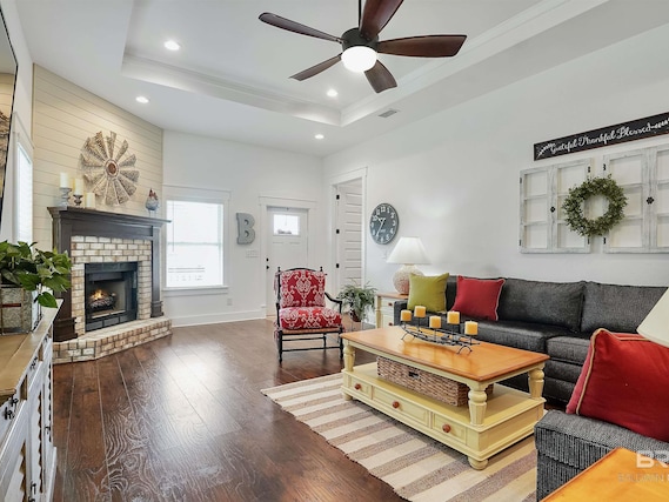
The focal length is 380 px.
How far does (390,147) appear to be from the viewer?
5.82 meters

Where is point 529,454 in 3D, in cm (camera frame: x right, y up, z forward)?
(114, -119, 221)

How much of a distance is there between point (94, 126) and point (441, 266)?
4628mm

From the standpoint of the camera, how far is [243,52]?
398cm

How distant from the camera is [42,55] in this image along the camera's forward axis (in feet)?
12.2

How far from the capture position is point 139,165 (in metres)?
5.37

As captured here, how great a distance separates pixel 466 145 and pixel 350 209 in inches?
119

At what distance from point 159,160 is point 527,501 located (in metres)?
5.87

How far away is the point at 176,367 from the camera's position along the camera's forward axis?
152 inches

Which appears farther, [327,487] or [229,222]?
[229,222]

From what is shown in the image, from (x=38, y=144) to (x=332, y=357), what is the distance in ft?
12.7

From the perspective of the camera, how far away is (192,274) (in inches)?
240

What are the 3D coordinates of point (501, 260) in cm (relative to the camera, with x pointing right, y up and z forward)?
(187, -11, 426)

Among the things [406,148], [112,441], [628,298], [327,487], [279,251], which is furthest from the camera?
[279,251]

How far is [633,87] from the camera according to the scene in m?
3.26

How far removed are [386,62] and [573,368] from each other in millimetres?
3411

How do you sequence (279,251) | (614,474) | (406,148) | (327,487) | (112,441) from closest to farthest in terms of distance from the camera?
1. (614,474)
2. (327,487)
3. (112,441)
4. (406,148)
5. (279,251)

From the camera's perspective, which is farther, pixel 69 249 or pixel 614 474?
pixel 69 249

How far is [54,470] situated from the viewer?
2.00m

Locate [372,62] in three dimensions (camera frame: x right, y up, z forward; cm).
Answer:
(27, 133, 269)

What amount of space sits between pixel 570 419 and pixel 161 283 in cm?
558

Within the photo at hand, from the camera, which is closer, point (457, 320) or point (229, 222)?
point (457, 320)

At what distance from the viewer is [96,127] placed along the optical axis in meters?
4.68
